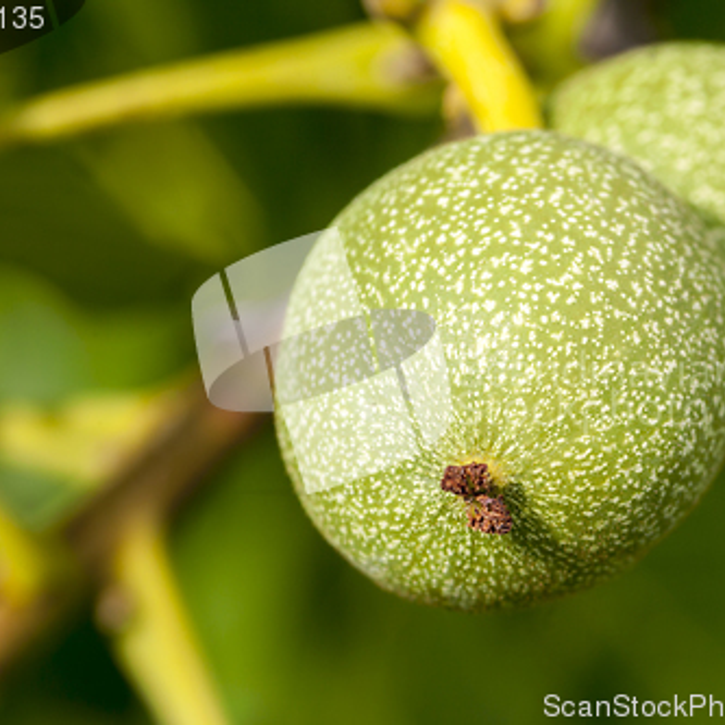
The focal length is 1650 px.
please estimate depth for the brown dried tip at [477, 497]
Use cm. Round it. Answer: 14 cm
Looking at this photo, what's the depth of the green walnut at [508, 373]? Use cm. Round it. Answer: 14 cm
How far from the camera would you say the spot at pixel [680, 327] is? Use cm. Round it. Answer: 15 cm
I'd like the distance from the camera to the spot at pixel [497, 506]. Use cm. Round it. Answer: 14 cm
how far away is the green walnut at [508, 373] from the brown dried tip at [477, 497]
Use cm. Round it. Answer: 1 cm
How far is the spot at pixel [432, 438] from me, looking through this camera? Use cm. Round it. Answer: 15 cm
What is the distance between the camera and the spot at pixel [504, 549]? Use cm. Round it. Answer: 15 cm
